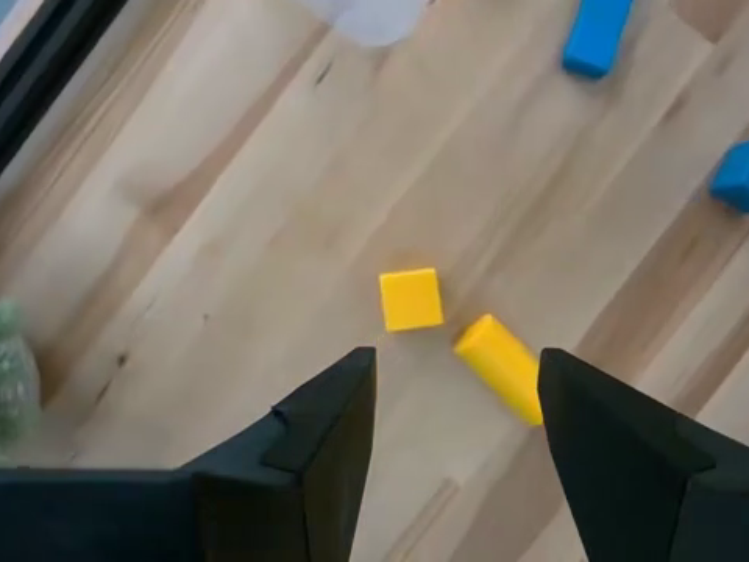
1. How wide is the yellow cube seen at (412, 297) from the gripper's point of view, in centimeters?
3.2 centimeters
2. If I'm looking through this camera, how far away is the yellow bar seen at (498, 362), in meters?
Roughly 0.273 meters.
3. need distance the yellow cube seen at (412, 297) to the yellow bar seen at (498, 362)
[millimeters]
Roughly 59 millimeters.
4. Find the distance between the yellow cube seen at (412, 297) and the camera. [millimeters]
Its depth is about 265 millimeters.
